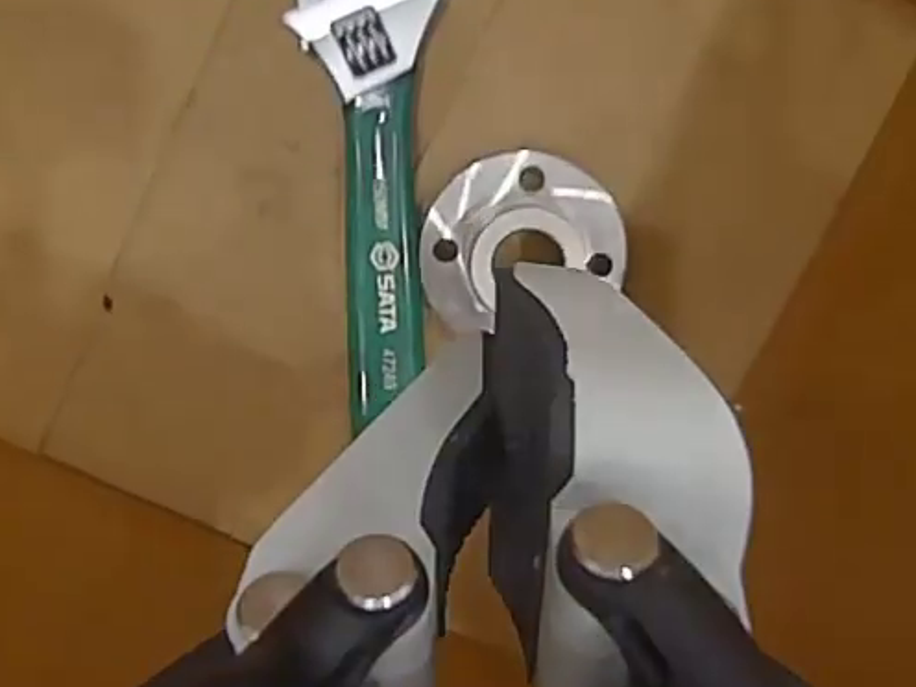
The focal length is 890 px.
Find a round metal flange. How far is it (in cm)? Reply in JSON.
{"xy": [527, 191], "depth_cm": 24.5}
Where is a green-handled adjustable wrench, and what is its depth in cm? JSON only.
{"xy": [370, 23], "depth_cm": 23.2}
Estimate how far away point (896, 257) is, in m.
0.214
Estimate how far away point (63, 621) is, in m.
0.196
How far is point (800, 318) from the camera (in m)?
0.248
